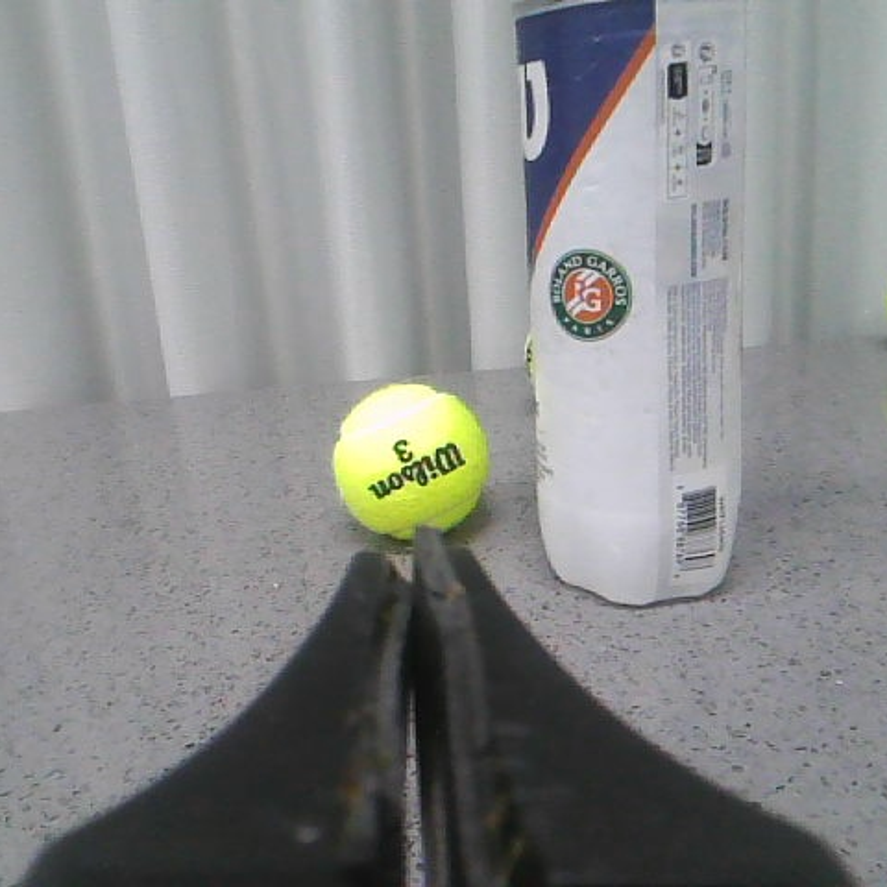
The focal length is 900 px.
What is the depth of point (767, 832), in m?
0.060
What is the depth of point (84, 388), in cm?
69.9
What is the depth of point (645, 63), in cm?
26.7
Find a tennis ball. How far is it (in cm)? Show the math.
Position in the image: (413, 444)
Opposite edges: (338, 437), (482, 485)
Span in the image = sqrt((482 - 338)^2 + (485 - 437)^2) = 152 px
Real span: about 6.4 cm
Depth = focal length * real span / span in the image = 900 * 6.4 / 152 = 37.9 cm
